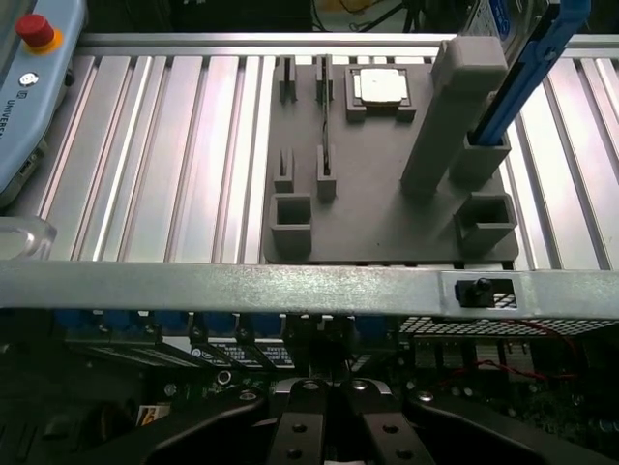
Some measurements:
Give me the range from the camera to pixel column 198, row 45. Report lengths in cm. Return JSON.
Answer:
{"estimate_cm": 42.4}
Next: pixel column 483, row 373 or pixel column 26, row 409, which is closer to the camera? Return JSON.
Answer:
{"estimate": "pixel column 26, row 409"}
is pixel column 72, row 298 further away than 5 cm from cam
Return JSON.
Answer:
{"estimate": true}
closer one? pixel column 278, row 208 / pixel column 135, row 74
Return JSON.
Answer:
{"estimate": "pixel column 278, row 208"}
please estimate depth for pixel column 469, row 139
Report lengths in cm. Return JSON.
Answer:
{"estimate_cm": 30.5}
Measure pixel column 72, row 298 to pixel column 198, row 45, straight line. Report lengths in cm. Return JSON.
Answer:
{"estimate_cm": 38.3}
